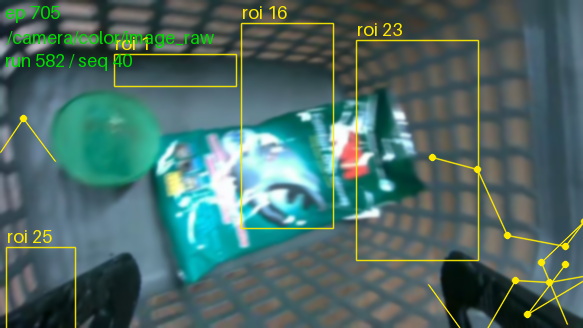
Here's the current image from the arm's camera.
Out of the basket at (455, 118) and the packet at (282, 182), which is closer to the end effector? The packet
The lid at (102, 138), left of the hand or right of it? Left
